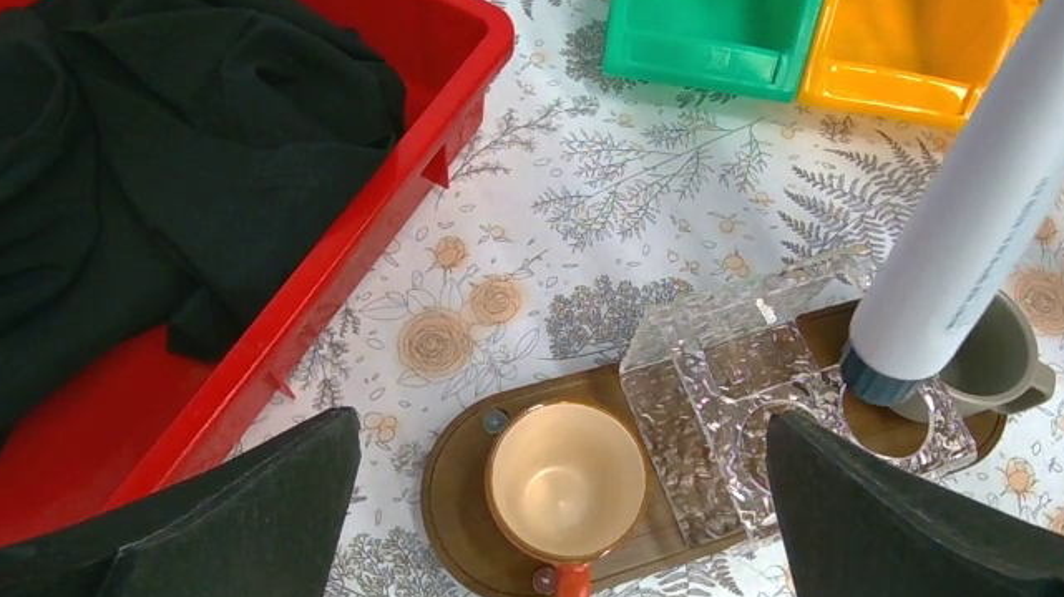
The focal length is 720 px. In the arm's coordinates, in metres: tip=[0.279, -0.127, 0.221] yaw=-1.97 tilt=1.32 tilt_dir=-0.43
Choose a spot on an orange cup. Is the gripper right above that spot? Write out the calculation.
Orange cup: pixel (568, 461)
Spot straight below the gripper: (535, 533)
Error right in the picture ≈ 0.013 m
Error up in the picture ≈ 0.028 m
Picture right, in the arm's axes = (cos(yaw), sin(yaw)) = (cos(-1.97), sin(-1.97)) = (-0.389, -0.921)
Picture up, in the arm's axes = (-sin(yaw), cos(yaw)) = (0.921, -0.389)
Move = error right · picture right + error up · picture up = 0.013 · (-0.389, -0.921) + 0.028 · (0.921, -0.389) = (0.021, -0.023) m
Target = tip + move = (0.279, -0.127) + (0.021, -0.023) = (0.300, -0.150) m
Distance to move = √(0.021² + (-0.023)²) = 0.031 m
Lined up (within 0.02 m)? 0.031 ≥ 0.02, so no
